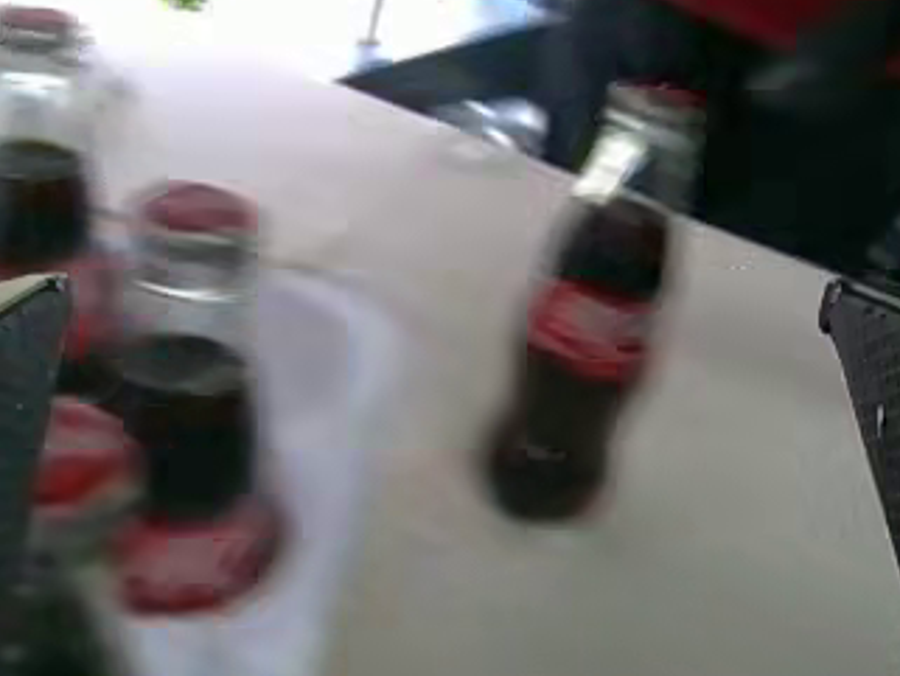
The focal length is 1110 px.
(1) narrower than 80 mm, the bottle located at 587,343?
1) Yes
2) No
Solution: 1)
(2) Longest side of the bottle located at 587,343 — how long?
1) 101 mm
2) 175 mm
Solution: 2)
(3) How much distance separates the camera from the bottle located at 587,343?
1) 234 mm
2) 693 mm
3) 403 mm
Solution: 3)
